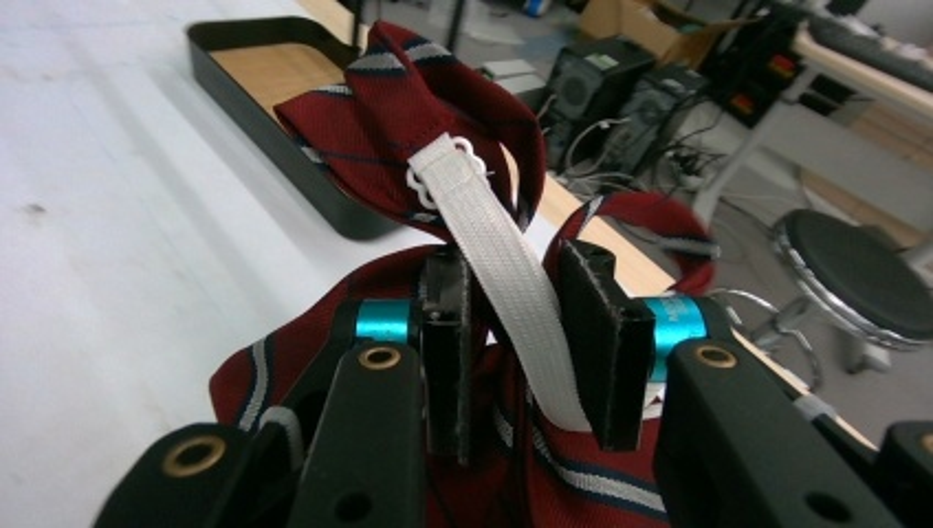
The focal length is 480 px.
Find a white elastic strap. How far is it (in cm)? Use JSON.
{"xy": [487, 236], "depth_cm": 9.5}
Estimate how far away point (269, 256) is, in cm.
24.5
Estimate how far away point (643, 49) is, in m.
1.624
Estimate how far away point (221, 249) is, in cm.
24.0
